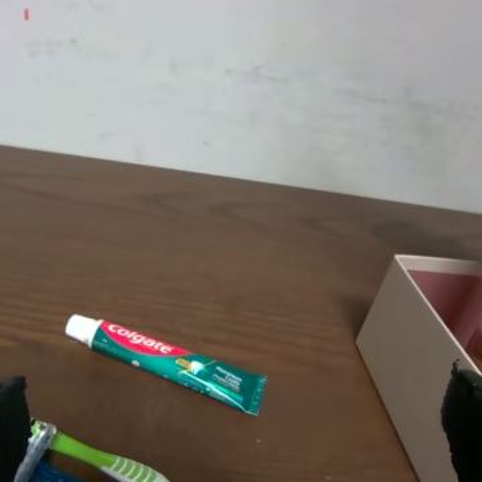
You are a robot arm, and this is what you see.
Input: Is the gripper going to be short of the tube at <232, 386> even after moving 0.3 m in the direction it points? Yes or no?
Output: no
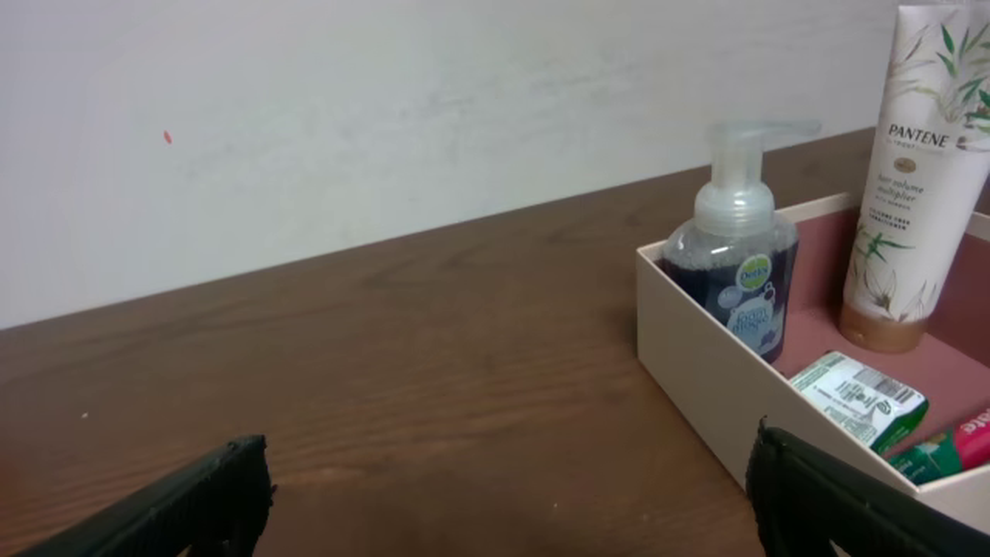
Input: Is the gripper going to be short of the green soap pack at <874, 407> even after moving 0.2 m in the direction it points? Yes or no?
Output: no
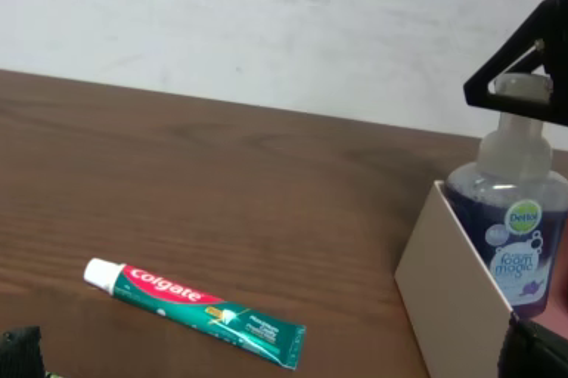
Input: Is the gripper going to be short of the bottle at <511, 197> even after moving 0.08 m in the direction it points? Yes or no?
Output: yes
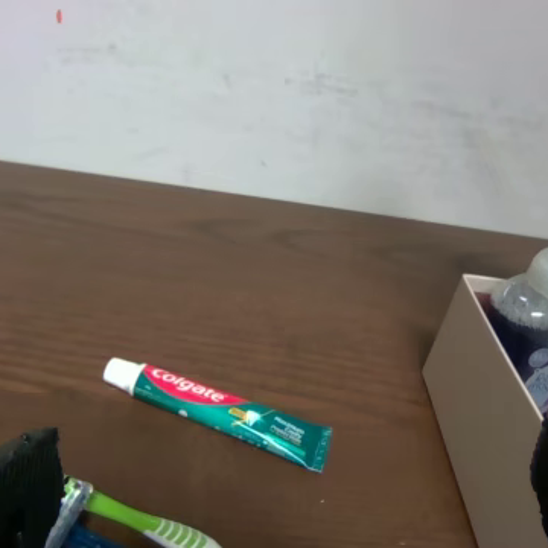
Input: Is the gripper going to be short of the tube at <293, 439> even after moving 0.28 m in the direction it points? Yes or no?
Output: no
